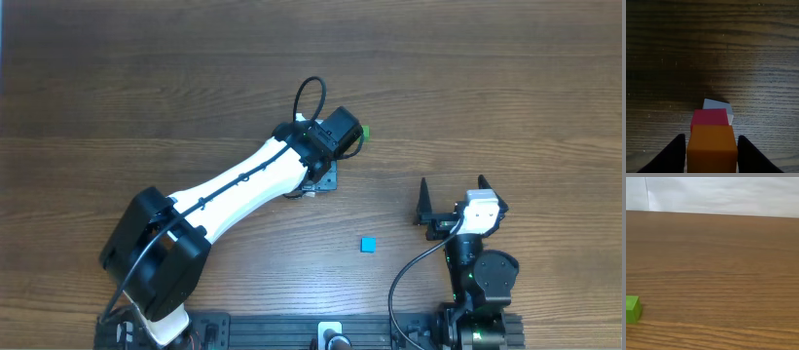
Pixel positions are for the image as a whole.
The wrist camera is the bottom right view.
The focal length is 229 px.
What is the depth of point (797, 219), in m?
0.624
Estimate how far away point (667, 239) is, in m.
0.515
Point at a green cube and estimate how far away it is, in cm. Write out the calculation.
Position in the image: (628, 308)
Opposite edges: (628, 295), (628, 323)
Span in pixels = 323 - 295 = 28 px
Actual span: about 3.7 cm
Depth = focal length * actual span / span in pixels = 229 * 3.7 / 28 = 30.3 cm
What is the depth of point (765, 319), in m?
0.323
